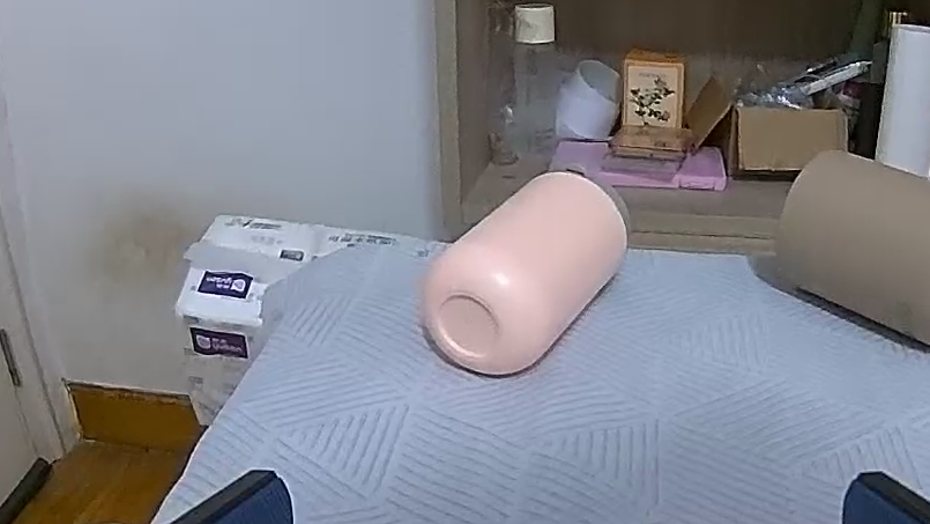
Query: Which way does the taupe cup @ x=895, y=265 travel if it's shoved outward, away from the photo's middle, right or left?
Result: right
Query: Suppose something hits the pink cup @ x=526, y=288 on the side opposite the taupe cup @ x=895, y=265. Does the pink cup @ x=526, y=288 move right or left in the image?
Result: right
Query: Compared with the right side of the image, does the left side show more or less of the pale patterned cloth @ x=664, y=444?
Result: less
